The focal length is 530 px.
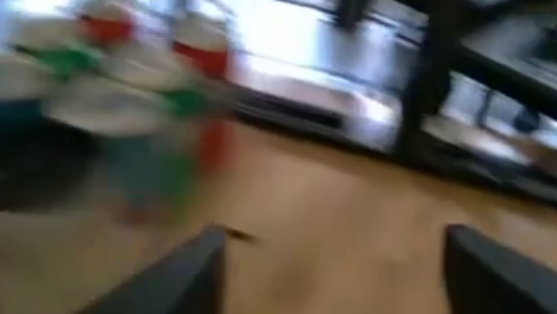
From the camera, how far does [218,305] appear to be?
0.312 ft

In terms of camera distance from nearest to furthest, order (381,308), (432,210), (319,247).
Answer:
(381,308) < (319,247) < (432,210)

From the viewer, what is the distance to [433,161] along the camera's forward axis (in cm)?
76.6

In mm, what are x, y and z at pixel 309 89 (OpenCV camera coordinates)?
(53, -116, 905)

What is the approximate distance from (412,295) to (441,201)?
183 millimetres

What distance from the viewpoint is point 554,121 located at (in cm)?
93.4

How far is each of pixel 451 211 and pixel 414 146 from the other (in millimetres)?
115

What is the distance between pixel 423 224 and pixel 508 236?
11.4cm

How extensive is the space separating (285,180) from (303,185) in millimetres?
25

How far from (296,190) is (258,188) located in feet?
0.165

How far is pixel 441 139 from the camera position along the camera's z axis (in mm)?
772

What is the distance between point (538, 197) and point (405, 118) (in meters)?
0.219

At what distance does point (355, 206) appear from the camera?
0.688 meters

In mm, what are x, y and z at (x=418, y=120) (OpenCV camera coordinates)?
(201, -52, 753)

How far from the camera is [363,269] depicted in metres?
0.602

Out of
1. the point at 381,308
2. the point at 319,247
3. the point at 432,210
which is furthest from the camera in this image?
the point at 432,210

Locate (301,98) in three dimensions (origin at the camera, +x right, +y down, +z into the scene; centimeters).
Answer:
(3.8, -9.6, 87.6)

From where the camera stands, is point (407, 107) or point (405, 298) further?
point (407, 107)

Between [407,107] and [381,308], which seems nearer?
[381,308]

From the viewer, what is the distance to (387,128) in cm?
82.0

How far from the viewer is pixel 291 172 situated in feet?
2.387

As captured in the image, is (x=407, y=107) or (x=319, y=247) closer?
(x=319, y=247)

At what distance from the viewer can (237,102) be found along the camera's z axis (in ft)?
2.744
